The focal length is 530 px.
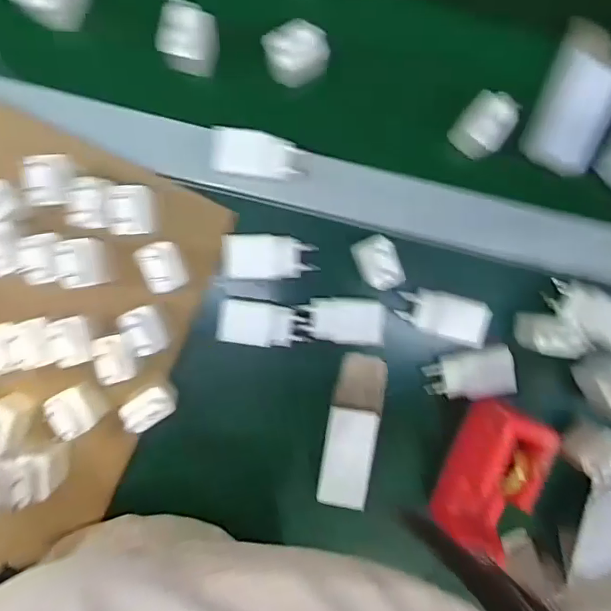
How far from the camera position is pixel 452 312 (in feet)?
1.581

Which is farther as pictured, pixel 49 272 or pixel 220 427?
pixel 220 427

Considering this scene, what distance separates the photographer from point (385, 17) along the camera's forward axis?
0.659 metres

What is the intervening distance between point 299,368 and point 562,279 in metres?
0.260

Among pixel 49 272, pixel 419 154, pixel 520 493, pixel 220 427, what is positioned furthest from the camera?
pixel 419 154

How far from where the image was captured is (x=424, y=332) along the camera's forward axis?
1.611 ft

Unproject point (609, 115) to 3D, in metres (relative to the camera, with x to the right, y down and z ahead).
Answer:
(0.269, -0.167, 0.466)

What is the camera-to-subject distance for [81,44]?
0.532 m

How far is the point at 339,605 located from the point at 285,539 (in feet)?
0.810

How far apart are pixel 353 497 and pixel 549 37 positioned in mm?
471

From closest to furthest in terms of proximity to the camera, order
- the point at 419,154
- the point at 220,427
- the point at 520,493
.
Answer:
the point at 520,493 < the point at 220,427 < the point at 419,154

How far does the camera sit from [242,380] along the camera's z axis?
50.1 cm

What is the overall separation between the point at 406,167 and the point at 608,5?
344 mm

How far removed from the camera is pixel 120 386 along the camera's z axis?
48.7 centimetres

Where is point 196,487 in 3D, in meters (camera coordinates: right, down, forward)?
(-0.102, 0.170, 0.492)

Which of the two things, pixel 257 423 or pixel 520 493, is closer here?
pixel 520 493

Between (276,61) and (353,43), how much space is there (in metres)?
0.295

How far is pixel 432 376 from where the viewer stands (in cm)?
49.8

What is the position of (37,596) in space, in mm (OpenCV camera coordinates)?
(-116, 126, 229)

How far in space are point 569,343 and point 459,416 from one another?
0.125 meters

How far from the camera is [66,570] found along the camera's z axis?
0.247 m

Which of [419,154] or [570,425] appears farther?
[419,154]

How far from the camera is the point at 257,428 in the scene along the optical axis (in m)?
0.501
